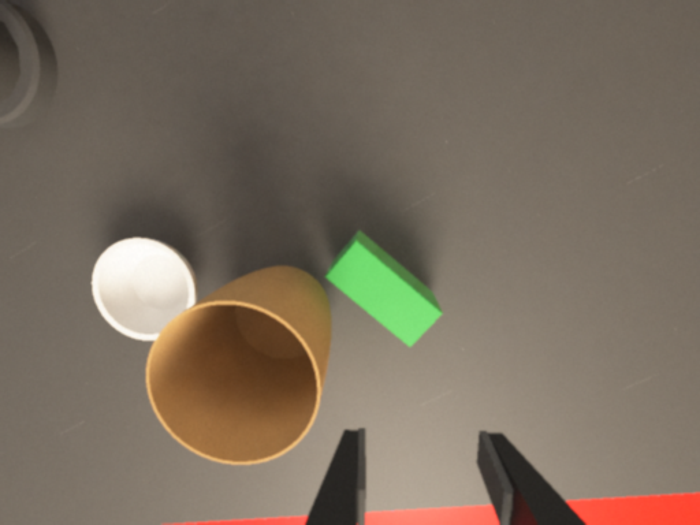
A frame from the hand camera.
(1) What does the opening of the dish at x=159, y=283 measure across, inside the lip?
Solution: 2.8 inches
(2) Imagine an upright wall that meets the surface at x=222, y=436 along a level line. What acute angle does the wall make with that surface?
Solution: 1°
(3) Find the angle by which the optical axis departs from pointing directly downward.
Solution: 12°
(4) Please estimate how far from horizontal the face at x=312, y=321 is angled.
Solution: 89°
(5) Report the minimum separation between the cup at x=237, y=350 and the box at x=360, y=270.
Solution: 0.6 inches
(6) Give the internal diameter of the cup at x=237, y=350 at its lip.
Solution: 3.5 inches
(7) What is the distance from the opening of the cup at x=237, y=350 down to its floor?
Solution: 4.5 inches
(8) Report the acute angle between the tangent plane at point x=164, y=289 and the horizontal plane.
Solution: 0°
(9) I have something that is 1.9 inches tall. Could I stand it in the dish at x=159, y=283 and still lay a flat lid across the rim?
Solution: no
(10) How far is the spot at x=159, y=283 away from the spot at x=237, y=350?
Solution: 3.4 inches
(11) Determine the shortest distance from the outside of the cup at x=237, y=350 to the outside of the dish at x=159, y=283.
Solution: 0.8 inches
